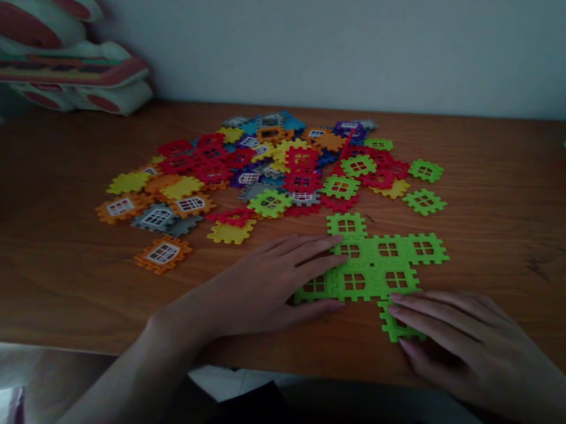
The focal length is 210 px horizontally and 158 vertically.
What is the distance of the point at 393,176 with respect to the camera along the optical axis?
1.055 ft

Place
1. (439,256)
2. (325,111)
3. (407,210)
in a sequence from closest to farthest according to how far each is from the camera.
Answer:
(439,256)
(407,210)
(325,111)

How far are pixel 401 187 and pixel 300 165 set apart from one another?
6.63 inches

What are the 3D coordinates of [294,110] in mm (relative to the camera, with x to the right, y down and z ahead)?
(30, -344, 556)

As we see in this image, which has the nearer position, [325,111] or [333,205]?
[333,205]

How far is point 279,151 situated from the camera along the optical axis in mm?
367

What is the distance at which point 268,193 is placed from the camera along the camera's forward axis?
1.065ft

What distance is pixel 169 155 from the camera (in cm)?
41.9

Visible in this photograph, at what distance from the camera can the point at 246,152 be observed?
0.395 m

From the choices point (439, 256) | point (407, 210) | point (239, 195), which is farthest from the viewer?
point (239, 195)

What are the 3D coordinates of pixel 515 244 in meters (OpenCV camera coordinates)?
(0.297, 0.056, 0.221)

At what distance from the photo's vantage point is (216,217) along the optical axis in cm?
32.3

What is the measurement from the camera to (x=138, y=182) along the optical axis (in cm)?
38.2

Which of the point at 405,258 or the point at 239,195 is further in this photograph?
the point at 239,195

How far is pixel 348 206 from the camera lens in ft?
0.998

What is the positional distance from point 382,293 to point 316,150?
0.299 m

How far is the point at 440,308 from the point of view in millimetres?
171

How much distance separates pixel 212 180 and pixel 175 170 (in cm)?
6.5

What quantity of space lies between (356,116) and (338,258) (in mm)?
473

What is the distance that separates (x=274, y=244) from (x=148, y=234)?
17.7cm

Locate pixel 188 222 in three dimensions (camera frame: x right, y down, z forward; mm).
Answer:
(-125, 18, 327)

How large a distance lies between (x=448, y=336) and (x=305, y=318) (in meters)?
0.125

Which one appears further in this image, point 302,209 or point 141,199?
point 141,199
